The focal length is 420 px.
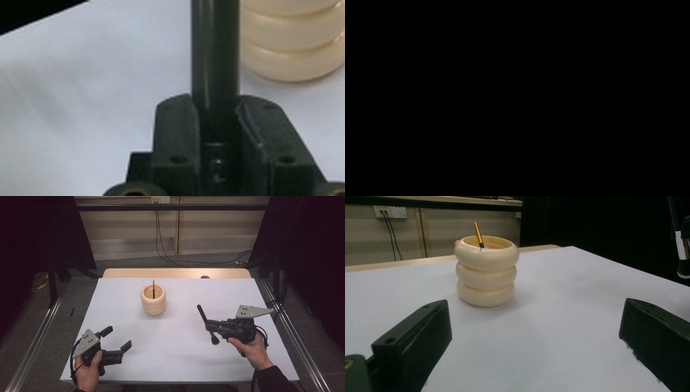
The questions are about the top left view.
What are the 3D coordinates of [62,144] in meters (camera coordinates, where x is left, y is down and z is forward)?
(0.092, 0.039, 0.356)

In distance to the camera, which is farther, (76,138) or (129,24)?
(129,24)

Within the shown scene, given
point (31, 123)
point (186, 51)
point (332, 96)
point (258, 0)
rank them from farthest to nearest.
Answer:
point (186, 51)
point (31, 123)
point (332, 96)
point (258, 0)

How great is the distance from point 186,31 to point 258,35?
0.133 m

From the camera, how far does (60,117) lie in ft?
1.263

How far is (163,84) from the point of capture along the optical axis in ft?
1.290

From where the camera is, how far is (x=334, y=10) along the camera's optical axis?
0.318m

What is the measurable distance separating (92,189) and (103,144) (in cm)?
4.5

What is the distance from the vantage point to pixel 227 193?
0.280ft

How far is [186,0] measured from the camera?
515 mm

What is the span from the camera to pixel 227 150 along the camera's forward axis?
85mm

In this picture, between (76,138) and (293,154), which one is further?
(76,138)

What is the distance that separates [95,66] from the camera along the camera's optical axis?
44.1 centimetres

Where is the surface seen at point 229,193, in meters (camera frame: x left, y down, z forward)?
(-0.012, 0.019, 0.086)

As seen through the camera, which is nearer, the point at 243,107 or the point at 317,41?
the point at 243,107

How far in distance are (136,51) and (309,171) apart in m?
0.386

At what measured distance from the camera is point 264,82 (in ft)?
1.200

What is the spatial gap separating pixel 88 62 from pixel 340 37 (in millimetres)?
250

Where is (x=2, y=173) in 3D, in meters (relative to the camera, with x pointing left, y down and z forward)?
(0.138, 0.062, 0.343)

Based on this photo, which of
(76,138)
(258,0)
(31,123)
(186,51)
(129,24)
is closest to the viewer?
(258,0)

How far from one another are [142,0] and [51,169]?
0.279 meters

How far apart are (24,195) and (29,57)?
0.689 ft

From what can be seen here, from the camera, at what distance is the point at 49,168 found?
0.337m
